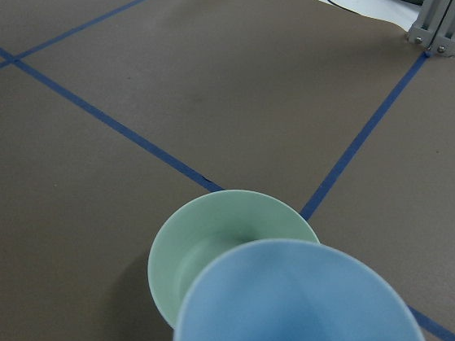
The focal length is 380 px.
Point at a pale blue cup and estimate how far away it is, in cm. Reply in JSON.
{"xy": [278, 307], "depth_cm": 15.7}
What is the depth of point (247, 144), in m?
0.392
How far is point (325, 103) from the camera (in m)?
0.437
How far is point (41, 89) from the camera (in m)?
0.434
